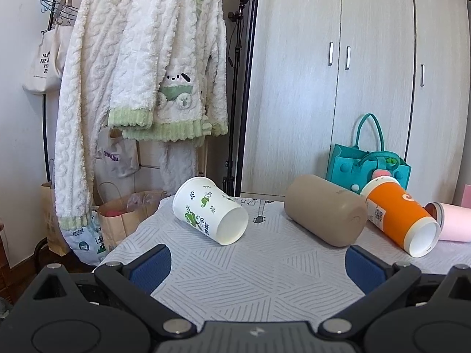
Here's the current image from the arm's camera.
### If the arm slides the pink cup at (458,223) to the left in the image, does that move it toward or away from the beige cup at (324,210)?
toward

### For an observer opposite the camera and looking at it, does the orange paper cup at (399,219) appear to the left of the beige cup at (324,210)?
yes

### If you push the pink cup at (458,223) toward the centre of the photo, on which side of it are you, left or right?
right

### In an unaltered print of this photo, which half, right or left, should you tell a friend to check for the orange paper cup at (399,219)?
right

